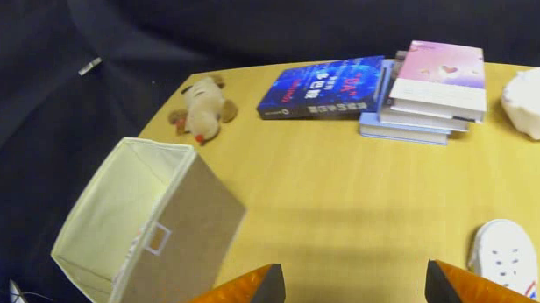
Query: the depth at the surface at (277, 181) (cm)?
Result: 50.6
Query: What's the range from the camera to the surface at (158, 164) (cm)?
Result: 47.4
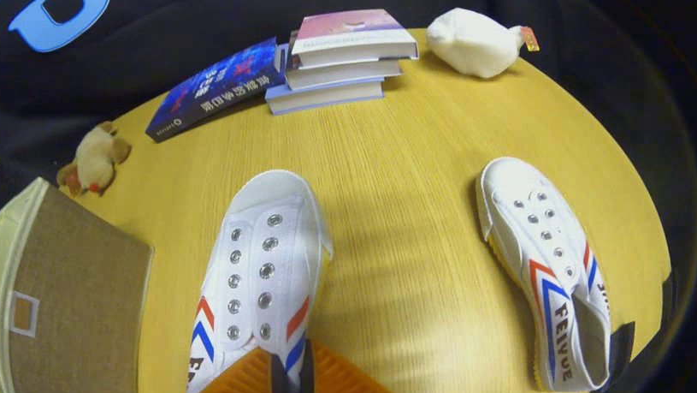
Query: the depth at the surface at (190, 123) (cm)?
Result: 40.6
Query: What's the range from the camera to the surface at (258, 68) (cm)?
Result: 35.8
